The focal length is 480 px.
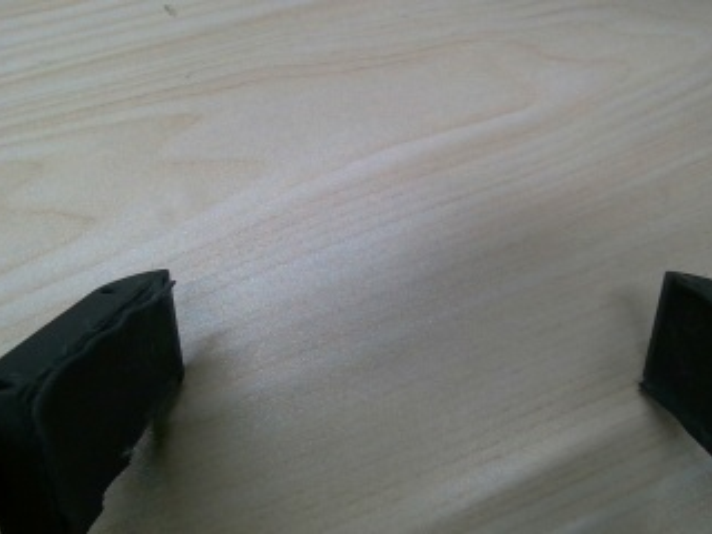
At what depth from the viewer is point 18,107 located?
0.131 m

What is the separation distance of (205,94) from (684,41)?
0.141m

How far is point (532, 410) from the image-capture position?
0.095 meters

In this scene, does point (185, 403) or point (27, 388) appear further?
point (185, 403)

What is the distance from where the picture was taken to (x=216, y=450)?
0.305ft

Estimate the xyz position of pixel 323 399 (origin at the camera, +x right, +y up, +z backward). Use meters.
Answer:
(-0.006, -0.026, -0.096)

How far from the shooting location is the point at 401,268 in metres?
0.109

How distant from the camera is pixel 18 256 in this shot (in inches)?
4.38

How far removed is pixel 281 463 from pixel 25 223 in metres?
0.083

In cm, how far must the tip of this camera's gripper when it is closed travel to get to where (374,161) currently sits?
3.6

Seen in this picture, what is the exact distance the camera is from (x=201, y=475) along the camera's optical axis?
0.091 metres

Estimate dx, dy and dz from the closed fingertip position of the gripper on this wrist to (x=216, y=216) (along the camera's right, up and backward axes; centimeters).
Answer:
(-4.7, 1.8, -0.3)

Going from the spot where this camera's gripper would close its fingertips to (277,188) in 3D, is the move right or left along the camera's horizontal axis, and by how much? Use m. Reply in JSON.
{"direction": "left", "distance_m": 0.033}

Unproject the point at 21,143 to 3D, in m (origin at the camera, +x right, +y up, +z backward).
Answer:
(-0.086, 0.032, -0.126)

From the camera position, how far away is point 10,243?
0.370 feet

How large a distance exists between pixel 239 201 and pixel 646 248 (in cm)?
9.7

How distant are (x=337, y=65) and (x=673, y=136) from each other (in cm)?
9.3

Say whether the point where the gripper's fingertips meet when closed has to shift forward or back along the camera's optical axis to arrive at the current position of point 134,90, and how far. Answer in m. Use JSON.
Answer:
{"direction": "forward", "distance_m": 0.022}

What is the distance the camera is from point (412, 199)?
117 millimetres

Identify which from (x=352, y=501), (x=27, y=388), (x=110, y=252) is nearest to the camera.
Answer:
(x=27, y=388)

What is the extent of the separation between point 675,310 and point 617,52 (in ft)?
0.312

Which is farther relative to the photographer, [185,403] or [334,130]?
[334,130]

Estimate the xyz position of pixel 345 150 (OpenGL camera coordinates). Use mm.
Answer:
(-2, 30, -124)

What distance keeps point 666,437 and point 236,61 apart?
0.140 m

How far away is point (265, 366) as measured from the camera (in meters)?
0.100

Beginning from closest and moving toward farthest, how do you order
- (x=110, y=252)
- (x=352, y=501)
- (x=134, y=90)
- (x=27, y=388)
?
(x=27, y=388), (x=352, y=501), (x=110, y=252), (x=134, y=90)

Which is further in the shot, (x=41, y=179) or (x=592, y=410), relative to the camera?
(x=41, y=179)
